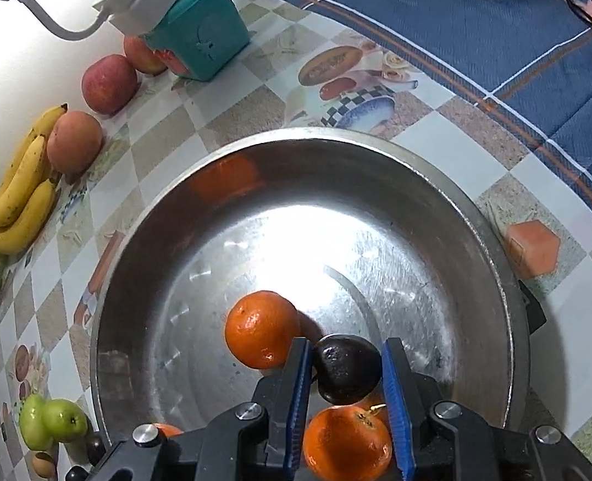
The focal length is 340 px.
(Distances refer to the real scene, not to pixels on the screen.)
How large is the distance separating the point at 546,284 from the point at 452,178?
0.075m

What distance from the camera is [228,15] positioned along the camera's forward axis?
25.9 centimetres

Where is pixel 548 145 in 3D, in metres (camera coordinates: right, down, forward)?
(0.142, -0.058, 0.148)

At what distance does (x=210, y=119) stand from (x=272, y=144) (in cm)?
11.3

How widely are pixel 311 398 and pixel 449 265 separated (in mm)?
92

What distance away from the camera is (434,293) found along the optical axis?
0.144 meters

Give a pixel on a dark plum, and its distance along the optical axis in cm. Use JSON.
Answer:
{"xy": [347, 370], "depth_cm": 11.1}

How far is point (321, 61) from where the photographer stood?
0.240m

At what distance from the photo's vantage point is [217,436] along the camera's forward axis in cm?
6.9

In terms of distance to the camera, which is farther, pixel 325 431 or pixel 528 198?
pixel 528 198

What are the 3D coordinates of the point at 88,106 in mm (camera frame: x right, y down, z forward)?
(-286, -182, 368)

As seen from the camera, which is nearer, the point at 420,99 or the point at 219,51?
the point at 420,99

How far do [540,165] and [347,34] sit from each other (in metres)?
0.188

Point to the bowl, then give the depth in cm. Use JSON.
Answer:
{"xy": [180, 269], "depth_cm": 21.0}

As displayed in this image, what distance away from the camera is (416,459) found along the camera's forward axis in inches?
2.38

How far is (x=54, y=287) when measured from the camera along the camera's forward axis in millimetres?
282

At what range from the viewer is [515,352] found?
0.097 meters

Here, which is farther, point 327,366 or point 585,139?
point 585,139

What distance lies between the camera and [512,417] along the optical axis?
0.089m
